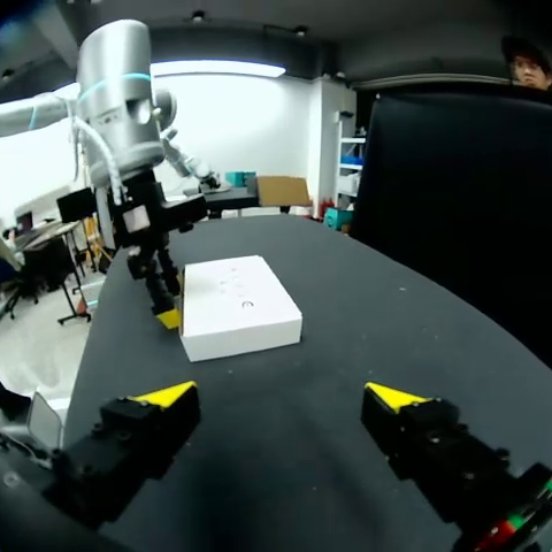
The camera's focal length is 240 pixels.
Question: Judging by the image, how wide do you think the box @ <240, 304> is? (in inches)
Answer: Roughly 5.6 in

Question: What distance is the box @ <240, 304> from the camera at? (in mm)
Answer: Roughly 301 mm

